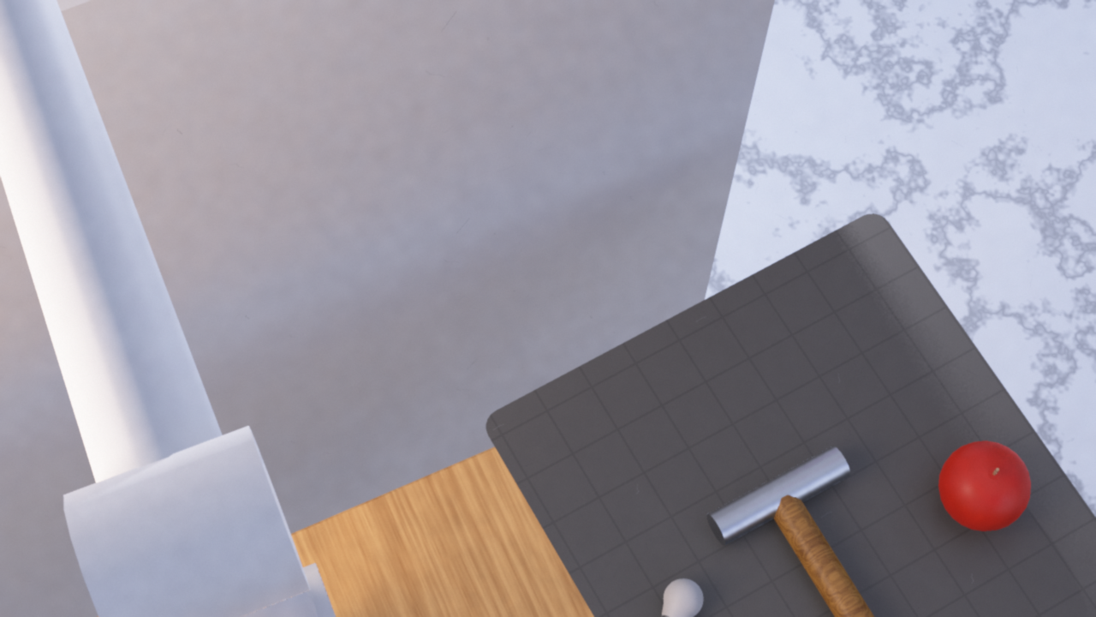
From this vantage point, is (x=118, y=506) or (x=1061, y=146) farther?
(x=1061, y=146)

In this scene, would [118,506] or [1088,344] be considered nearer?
[118,506]

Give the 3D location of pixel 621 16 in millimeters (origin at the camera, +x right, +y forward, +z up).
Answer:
(52, 1309, 207)

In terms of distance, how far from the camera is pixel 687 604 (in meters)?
1.338

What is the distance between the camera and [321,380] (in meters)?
1.668

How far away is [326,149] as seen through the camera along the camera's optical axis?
1.294 meters

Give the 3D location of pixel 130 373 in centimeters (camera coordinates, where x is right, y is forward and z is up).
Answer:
(-14.0, 62.0, -2.2)

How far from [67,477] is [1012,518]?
2.631 ft

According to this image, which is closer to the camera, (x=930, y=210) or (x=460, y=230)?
(x=460, y=230)

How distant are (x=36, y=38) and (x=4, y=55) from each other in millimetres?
16

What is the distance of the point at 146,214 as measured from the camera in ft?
4.151

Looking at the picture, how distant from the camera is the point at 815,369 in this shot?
1438 millimetres

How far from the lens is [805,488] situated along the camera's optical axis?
54.16 inches

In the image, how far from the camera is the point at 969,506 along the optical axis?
134.6 cm

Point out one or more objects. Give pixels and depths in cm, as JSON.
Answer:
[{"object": "hammer", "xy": [797, 525], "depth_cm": 136.4}]

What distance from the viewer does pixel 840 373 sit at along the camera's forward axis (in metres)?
1.437

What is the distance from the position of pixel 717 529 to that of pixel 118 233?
775mm

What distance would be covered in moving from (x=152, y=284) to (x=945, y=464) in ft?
2.767
